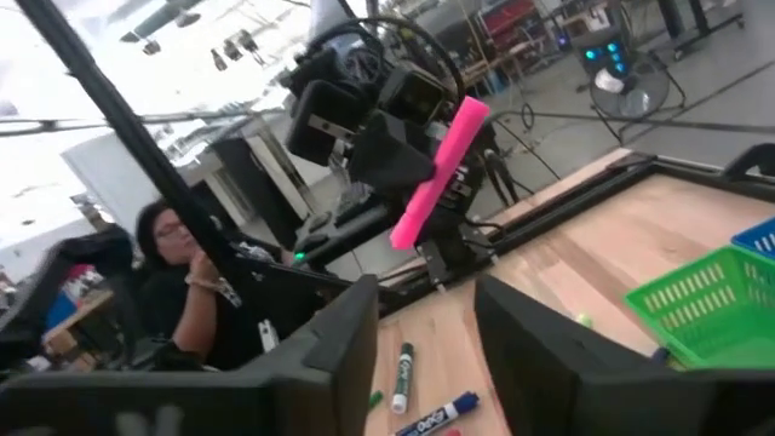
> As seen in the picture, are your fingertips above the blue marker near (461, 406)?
Yes
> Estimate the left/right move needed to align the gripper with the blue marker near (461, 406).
Right: 2.8 in
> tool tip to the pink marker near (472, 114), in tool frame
Right: 1.8 in, up: 1.2 in, forward: 7.0 in
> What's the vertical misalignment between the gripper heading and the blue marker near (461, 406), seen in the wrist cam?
Down: 11.4 in
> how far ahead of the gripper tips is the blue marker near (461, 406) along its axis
About 9.4 in
